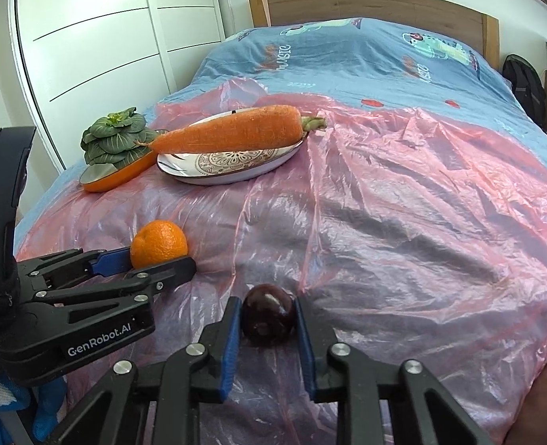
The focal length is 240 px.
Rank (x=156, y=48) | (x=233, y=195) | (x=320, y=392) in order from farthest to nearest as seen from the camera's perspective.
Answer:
(x=156, y=48), (x=233, y=195), (x=320, y=392)

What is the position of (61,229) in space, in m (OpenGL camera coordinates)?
(-0.259, -0.003, -0.214)

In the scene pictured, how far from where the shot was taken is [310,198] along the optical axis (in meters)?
0.180

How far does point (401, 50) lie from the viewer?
641 mm

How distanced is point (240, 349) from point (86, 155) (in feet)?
1.232

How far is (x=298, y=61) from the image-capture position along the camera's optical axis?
75.9cm

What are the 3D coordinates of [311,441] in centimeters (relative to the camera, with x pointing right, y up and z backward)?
(1.8, -9.4, -7.3)

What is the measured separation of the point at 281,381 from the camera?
0.096 m

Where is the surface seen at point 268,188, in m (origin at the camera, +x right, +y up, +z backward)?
(-0.004, 0.028, -0.205)

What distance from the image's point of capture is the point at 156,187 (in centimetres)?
23.8

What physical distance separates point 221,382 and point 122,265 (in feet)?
0.457

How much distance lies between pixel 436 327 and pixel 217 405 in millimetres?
115

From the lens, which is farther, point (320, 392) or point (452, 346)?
point (452, 346)

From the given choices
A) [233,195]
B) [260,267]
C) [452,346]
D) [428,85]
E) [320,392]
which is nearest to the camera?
[320,392]

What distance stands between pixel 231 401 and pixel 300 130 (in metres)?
0.245

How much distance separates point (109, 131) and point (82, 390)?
32.8 centimetres

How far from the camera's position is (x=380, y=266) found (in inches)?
4.96

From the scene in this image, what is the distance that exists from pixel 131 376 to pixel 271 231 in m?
0.124

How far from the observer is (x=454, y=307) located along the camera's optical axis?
0.096 m

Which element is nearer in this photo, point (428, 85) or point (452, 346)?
point (452, 346)

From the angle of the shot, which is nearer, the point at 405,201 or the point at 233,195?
the point at 405,201

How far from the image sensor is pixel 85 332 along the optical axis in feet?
0.213

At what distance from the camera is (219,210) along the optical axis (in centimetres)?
19.6
